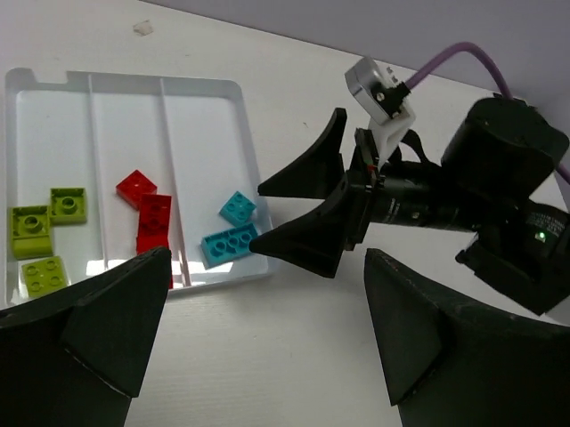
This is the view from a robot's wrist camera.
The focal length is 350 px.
Straight-line range from the fingertips to the small teal brick seen at (224, 246): 257 millimetres.
The side of the gripper that the small red plastic lego brick seen at (135, 186) is on is the left.
The lateral move that lines the hand up with the tray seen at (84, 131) is 225 millimetres left.
